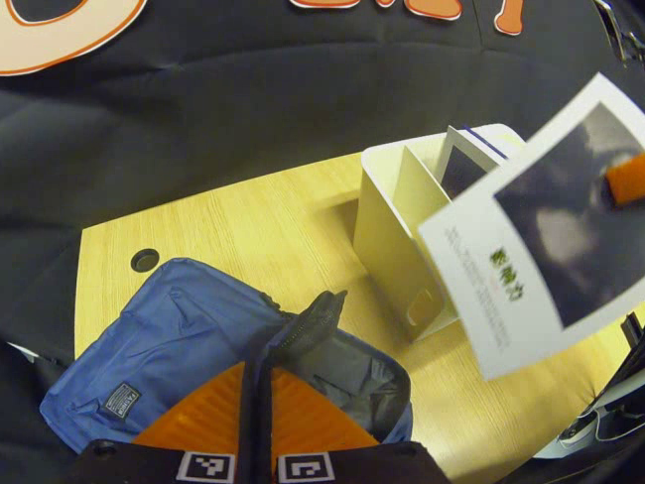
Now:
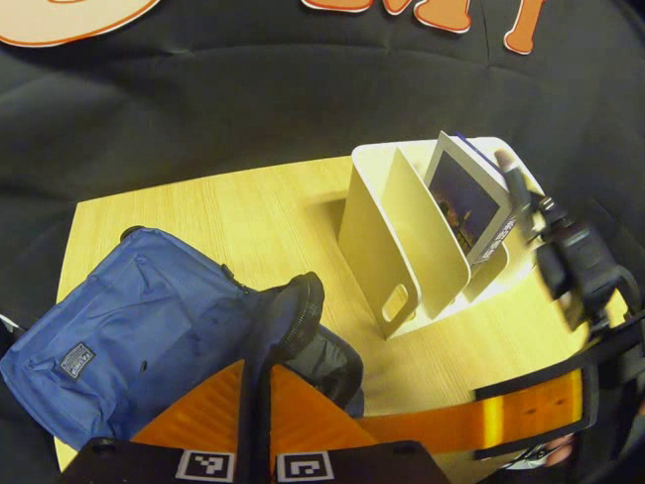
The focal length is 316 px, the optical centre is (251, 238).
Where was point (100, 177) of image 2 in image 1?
[102, 202]
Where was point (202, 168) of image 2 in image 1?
[206, 182]
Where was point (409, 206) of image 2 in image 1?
[423, 206]
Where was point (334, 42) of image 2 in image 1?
[328, 40]
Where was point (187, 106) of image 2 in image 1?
[182, 121]
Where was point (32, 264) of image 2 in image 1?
[44, 294]
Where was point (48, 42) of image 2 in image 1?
[27, 68]
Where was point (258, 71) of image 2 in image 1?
[252, 79]
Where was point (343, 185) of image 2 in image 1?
[352, 187]
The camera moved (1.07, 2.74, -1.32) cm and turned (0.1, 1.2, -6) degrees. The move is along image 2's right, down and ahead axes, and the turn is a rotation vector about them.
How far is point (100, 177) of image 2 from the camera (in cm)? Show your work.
In image 1: (102, 202)
Lens distortion: too large to triangulate
Estimated depth ~ 54.7 cm
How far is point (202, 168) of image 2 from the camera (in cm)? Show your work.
In image 1: (206, 182)
Lens distortion: too large to triangulate
Estimated depth ~ 60.5 cm
